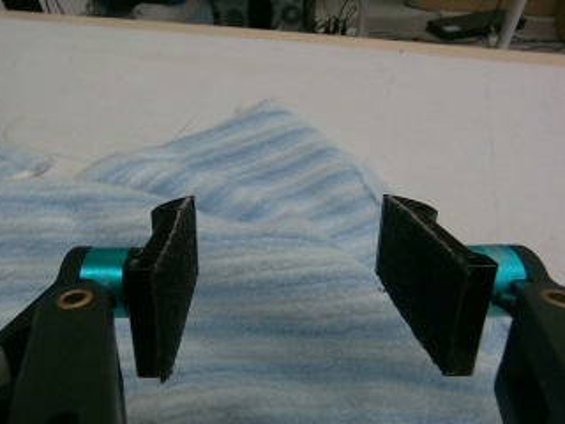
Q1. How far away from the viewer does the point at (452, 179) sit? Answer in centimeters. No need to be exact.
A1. approx. 23cm

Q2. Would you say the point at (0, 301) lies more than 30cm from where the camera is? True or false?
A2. false

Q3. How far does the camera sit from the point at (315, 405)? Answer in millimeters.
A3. approx. 144mm

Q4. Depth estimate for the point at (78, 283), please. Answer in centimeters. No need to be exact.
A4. approx. 7cm

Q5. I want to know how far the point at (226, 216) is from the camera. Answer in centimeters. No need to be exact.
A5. approx. 21cm

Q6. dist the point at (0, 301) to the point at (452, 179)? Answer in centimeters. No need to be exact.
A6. approx. 25cm

